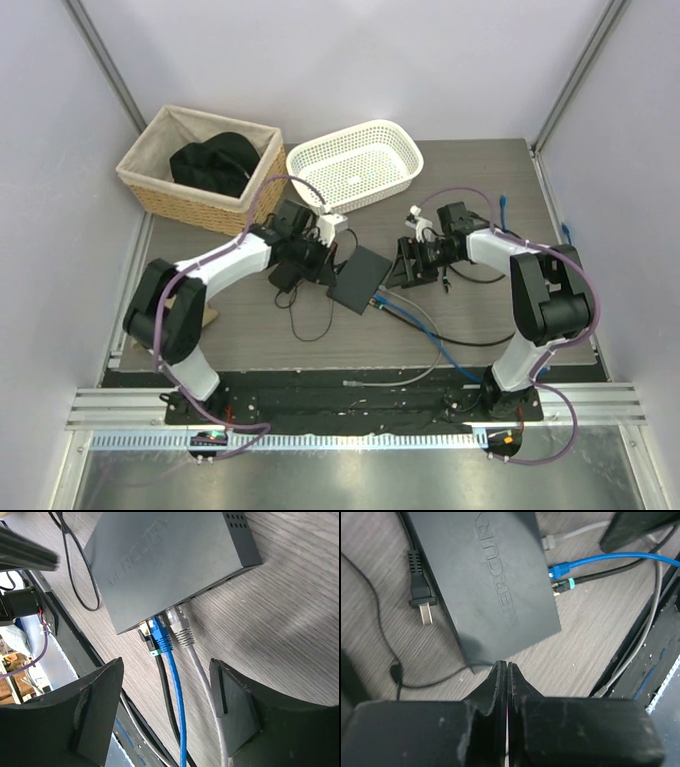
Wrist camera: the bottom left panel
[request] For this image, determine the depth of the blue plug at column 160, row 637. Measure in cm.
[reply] 18.8
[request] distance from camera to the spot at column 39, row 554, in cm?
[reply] 17.5
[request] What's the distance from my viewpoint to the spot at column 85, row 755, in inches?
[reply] 3.4
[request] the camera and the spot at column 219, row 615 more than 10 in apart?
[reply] no
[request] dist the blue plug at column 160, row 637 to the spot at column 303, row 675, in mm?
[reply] 112
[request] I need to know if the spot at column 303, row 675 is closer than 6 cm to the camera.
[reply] no
